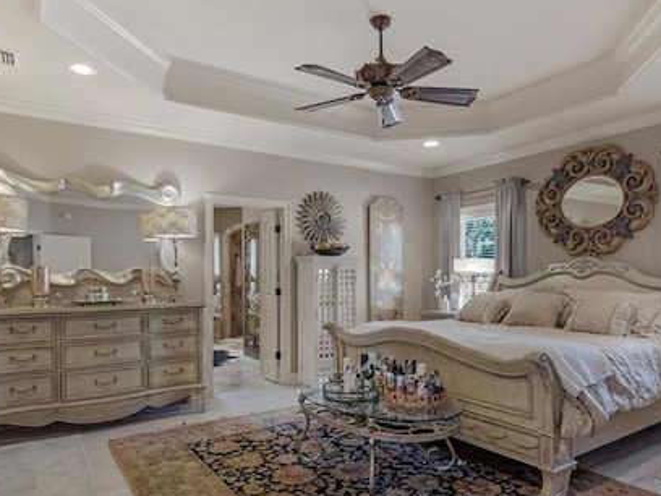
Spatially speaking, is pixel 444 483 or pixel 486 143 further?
pixel 486 143

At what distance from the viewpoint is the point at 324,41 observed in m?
3.66

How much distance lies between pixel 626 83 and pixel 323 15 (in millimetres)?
2402

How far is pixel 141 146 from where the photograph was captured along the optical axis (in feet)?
15.7

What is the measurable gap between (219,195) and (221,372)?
262cm

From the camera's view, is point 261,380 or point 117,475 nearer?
point 117,475

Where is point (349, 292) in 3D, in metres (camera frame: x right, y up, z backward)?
(0.23, -0.55, -5.86)

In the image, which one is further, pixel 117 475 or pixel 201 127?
pixel 201 127

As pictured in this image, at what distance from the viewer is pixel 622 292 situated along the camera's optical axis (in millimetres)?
4216

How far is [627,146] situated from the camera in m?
4.68

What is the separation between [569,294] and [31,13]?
4546mm

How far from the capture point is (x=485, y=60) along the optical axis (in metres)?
4.04

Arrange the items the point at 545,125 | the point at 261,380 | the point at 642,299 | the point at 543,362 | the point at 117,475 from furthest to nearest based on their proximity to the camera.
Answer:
the point at 261,380 > the point at 545,125 > the point at 642,299 > the point at 117,475 > the point at 543,362

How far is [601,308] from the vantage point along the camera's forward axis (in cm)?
386

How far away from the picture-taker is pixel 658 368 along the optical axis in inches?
130

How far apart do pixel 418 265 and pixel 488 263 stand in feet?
4.12

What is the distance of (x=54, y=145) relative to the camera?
440 cm

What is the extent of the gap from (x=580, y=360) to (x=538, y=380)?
337 mm

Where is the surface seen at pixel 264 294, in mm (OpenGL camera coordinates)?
(-787, -571, -5933)

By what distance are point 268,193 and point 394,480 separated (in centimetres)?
346

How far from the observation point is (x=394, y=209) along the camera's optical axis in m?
6.48

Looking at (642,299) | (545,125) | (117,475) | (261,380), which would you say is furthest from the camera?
(261,380)

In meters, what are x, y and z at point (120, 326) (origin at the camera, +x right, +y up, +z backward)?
(-1.77, -0.67, -4.16)
